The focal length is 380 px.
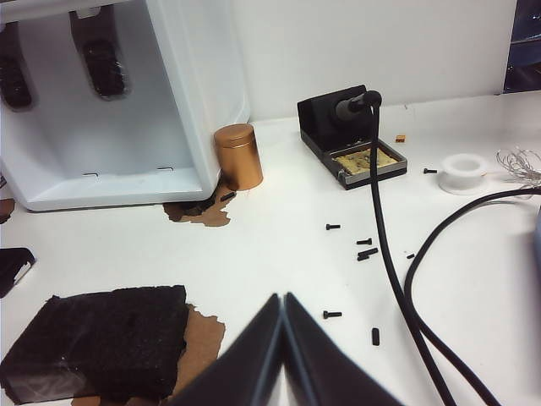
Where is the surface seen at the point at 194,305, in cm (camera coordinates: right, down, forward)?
(-6.4, 8.2, 30.6)

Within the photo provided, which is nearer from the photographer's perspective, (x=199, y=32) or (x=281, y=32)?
(x=199, y=32)

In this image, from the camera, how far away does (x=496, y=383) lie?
0.22 meters

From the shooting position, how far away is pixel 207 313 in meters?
0.30

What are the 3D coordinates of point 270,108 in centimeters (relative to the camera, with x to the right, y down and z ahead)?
(-0.7, -15.1, 62.1)

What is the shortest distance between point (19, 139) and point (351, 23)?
17.60 inches

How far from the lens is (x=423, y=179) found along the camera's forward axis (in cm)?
40.4

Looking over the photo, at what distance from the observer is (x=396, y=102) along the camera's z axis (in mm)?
591

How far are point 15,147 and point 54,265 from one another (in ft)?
0.53

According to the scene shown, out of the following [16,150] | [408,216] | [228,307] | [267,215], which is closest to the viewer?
[228,307]

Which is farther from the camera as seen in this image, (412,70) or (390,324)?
(412,70)

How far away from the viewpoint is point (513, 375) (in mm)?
224

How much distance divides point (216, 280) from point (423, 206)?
0.672 feet

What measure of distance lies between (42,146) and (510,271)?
501mm

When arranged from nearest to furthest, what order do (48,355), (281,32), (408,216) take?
(48,355), (408,216), (281,32)

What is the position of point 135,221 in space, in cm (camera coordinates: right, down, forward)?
(-15.3, 2.1, 42.4)

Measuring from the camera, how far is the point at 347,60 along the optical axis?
1.854 ft

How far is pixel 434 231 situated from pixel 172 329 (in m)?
0.23

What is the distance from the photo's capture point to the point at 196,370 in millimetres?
255

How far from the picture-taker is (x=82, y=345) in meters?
0.25

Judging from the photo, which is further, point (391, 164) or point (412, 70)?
point (412, 70)

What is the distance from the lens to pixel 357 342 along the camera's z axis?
258mm

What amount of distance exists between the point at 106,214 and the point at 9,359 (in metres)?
0.22
